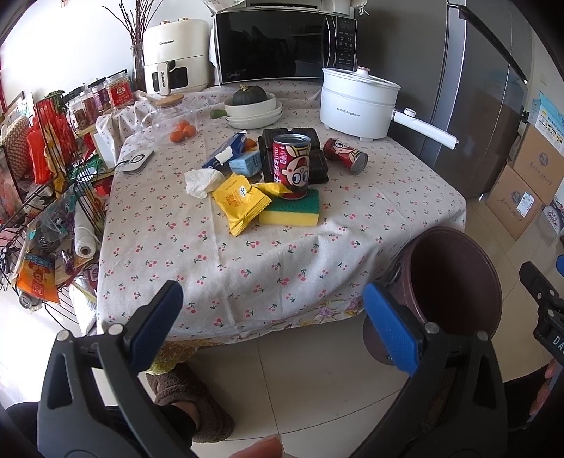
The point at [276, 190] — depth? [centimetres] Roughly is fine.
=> approximately 29cm
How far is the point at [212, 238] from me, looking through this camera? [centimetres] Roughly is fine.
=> approximately 30cm
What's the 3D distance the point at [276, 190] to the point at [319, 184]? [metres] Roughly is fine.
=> approximately 0.12m
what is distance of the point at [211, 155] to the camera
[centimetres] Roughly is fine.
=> approximately 43cm
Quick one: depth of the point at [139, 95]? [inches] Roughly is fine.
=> approximately 23in
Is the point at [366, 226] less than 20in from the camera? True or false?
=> true
